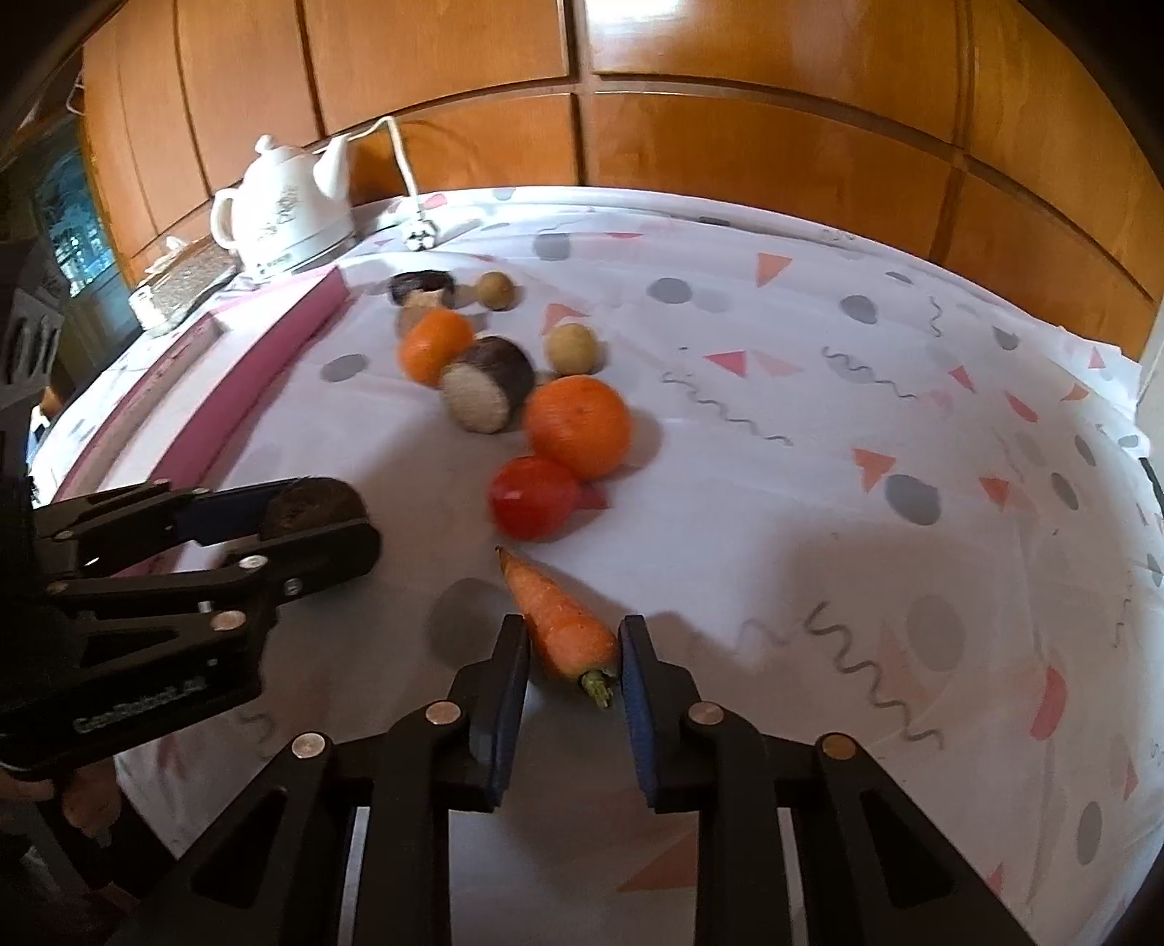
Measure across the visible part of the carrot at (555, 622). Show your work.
Real size ≈ 1.6 cm
Edge pixels: (536, 647), (574, 601)
Size in the image = √((574 - 536)² + (647 - 601)²) = 60 px
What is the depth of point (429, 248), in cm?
36.9
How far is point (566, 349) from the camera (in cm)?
20.5
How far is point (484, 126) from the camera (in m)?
0.356
